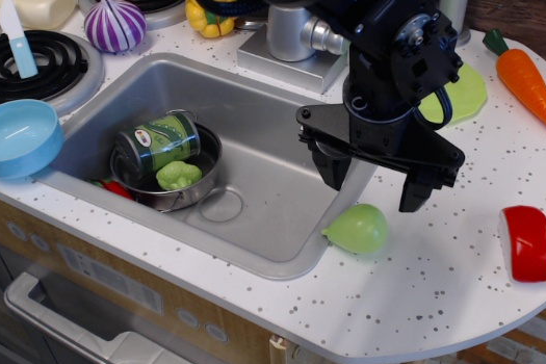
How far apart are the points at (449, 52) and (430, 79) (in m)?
0.018
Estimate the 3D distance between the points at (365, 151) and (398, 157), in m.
0.019
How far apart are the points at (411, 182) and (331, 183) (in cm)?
6.5
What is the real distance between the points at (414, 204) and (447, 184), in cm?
2.9
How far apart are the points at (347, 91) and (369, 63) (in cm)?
3.6
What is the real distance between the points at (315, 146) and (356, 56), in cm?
9.3
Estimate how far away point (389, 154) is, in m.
0.360
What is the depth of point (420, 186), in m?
0.373
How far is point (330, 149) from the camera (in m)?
0.386
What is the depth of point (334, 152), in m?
0.385
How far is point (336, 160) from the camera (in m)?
0.396
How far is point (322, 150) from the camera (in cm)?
38.3
